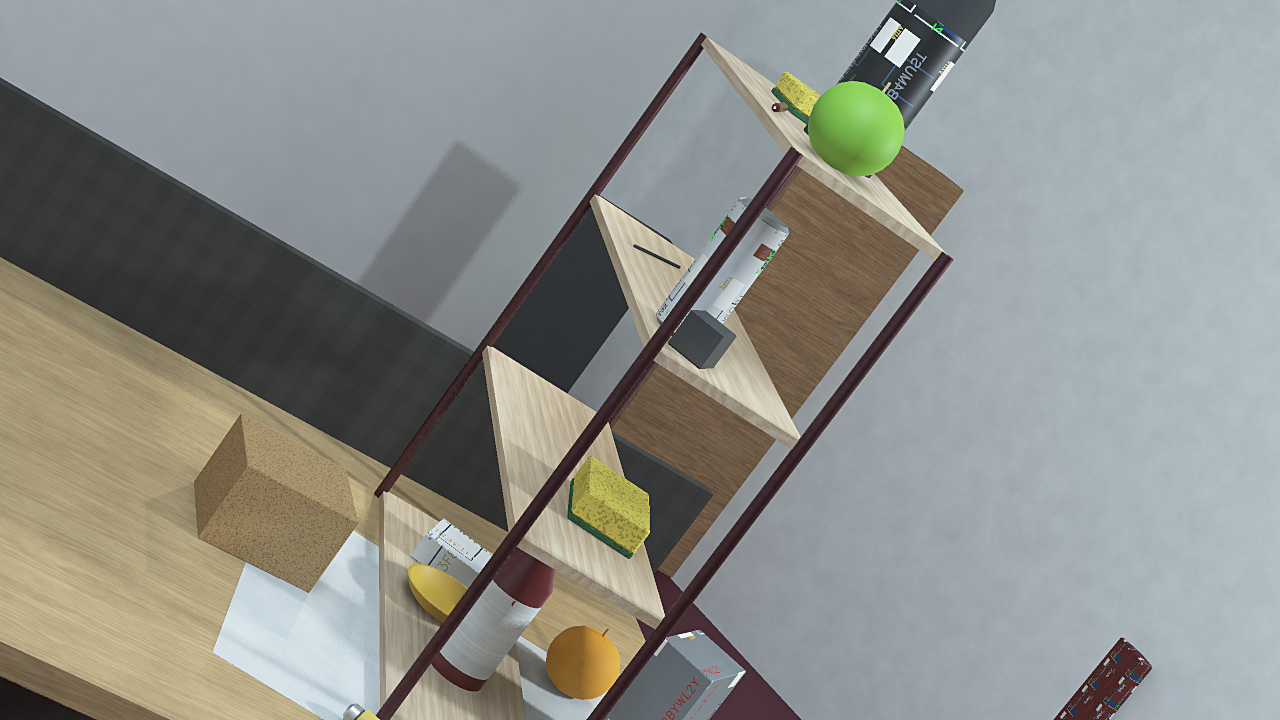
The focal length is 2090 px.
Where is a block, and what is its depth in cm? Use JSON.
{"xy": [702, 339], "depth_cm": 178.0}
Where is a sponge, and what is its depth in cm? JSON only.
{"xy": [609, 507], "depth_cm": 190.7}
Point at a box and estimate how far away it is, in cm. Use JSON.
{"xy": [274, 504], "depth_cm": 192.1}
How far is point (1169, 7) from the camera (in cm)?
498.2
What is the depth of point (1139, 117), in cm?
496.5
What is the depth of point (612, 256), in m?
2.013
